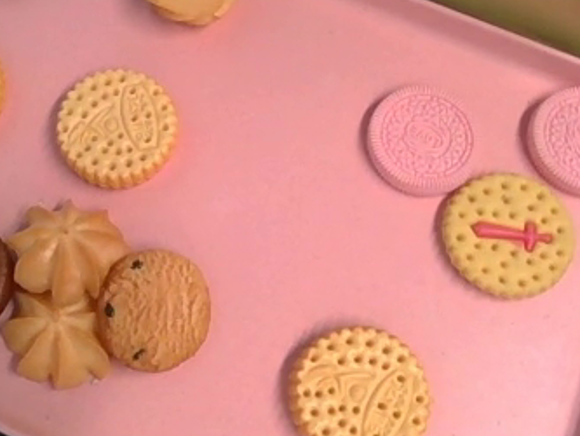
> Please report the distance between the lens and the pink tray @ [284, 143]. I need it in centimetres. A rough figure will do. Number only.
30
> The spot at [187, 398] — depth? I need it in centimetres. A rough figure will do. Number only.
27
> What is the distance between the camera and the spot at [499, 229]? I need it in centimetres. A rough figure will do. Number only.
29
> How far apart are the pink tray @ [284, 143] and the spot at [511, 149] in real space, point to point? I need it in centimetres. A rough figure will do. Number only.
9
